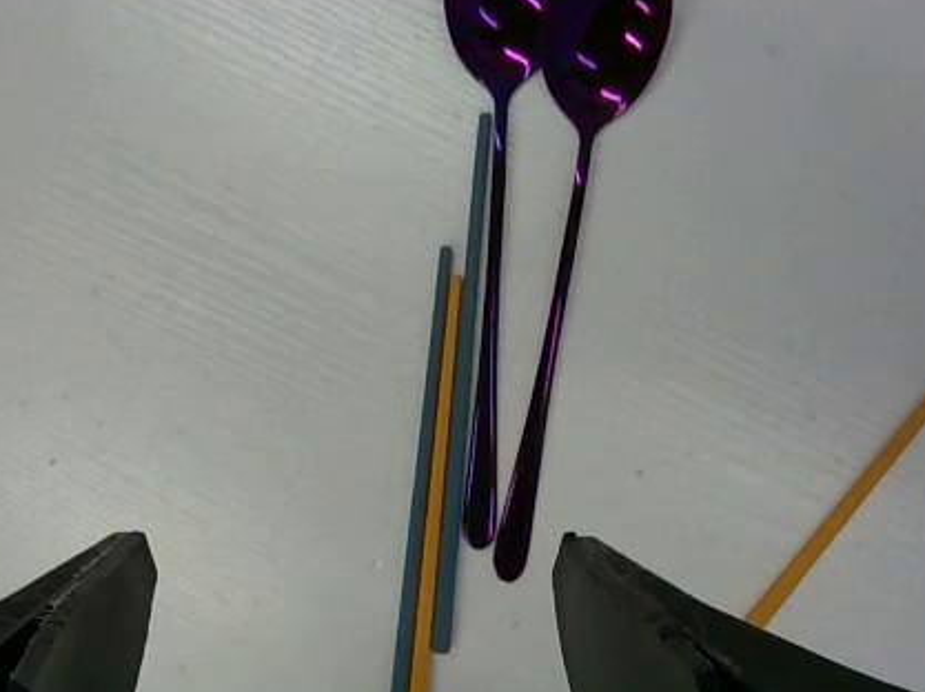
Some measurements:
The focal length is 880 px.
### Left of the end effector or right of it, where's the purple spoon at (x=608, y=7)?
The answer is right.

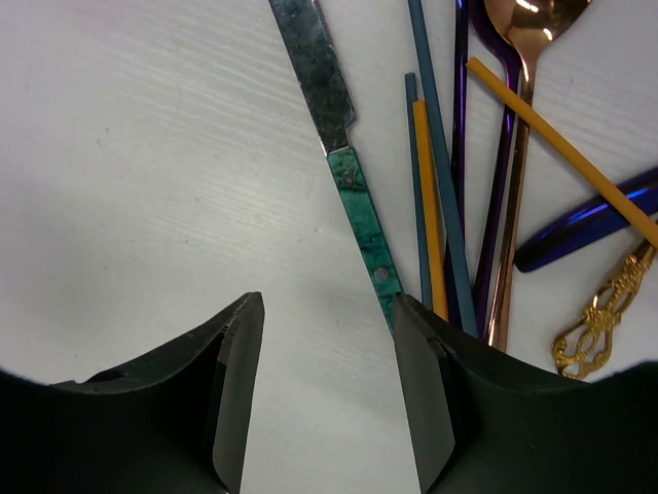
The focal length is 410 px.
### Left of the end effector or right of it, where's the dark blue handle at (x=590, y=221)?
The answer is right.

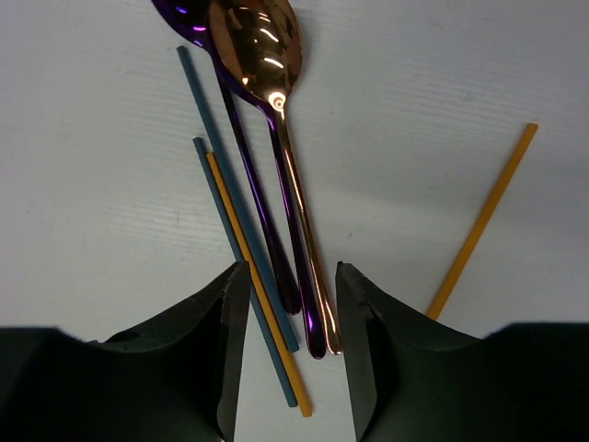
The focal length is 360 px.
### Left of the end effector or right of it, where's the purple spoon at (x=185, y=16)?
The answer is left.

